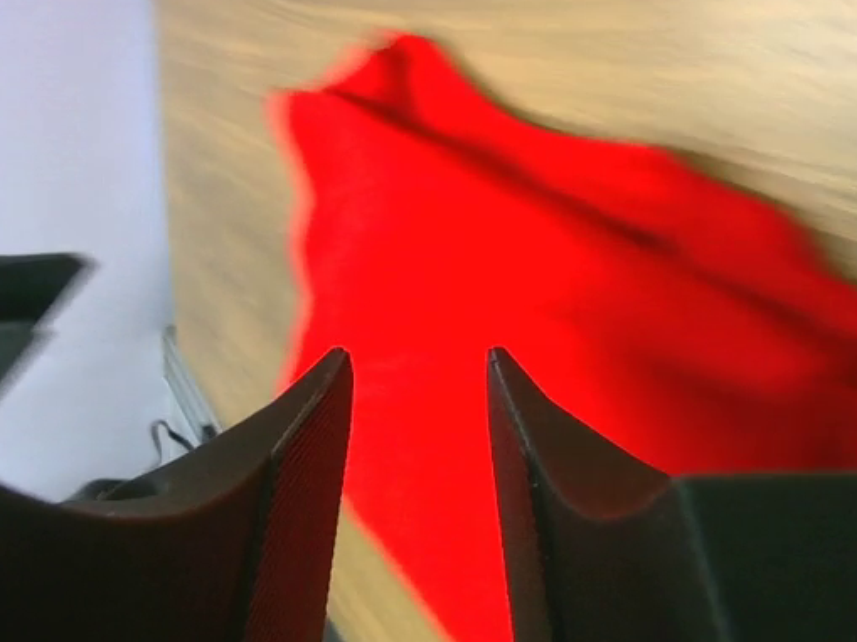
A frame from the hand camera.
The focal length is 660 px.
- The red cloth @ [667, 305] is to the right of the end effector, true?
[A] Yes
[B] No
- A
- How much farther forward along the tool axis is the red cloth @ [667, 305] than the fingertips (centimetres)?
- 1.6 centimetres
